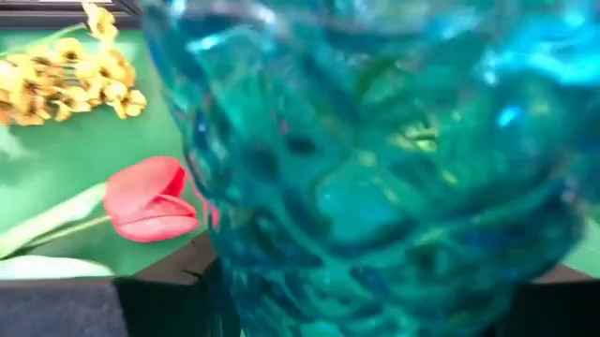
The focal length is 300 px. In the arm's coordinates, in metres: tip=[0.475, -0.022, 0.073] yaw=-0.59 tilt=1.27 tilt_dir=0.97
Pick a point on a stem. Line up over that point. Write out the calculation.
Stem: at (86, 225)
Going straight down, the gripper lands at: (312, 316)
Error right in the image ≈ -0.131 m
Error up in the image ≈ 0.041 m
Image right, in the arm's axes = (cos(yaw), sin(yaw)) = (cos(-0.59), sin(-0.59)) = (0.831, -0.556)
Image up, in the arm's axes = (-sin(yaw), cos(yaw)) = (0.556, 0.831)
Move = error right * image right + error up * image up = -0.131 * (0.831, -0.556) + 0.041 * (0.556, 0.831) = (-0.086, 0.107) m
New position = tip + move = (0.475, -0.022) + (-0.086, 0.107) = (0.389, 0.085) m
Length of the move = sqrt((-0.086)^2 + 0.107^2) = 0.137 m
Lined up before the move (within 0.02 m)? 0.137 >= 0.02, so no
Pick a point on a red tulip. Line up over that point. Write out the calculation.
Red tulip: at (153, 216)
Going straight down, the gripper lands at: (312, 316)
Error right in the image ≈ -0.089 m
Error up in the image ≈ 0.040 m
Image right, in the arm's axes = (cos(yaw), sin(yaw)) = (cos(-0.59), sin(-0.59)) = (0.831, -0.556)
Image up, in the arm's axes = (-sin(yaw), cos(yaw)) = (0.556, 0.831)
Move = error right * image right + error up * image up = -0.089 * (0.831, -0.556) + 0.040 * (0.556, 0.831) = (-0.052, 0.083) m
New position = tip + move = (0.475, -0.022) + (-0.052, 0.083) = (0.423, 0.061) m
Length of the move = sqrt((-0.052)^2 + 0.083^2) = 0.098 m
Lined up before the move (within 0.02 m)? 0.098 >= 0.02, so no
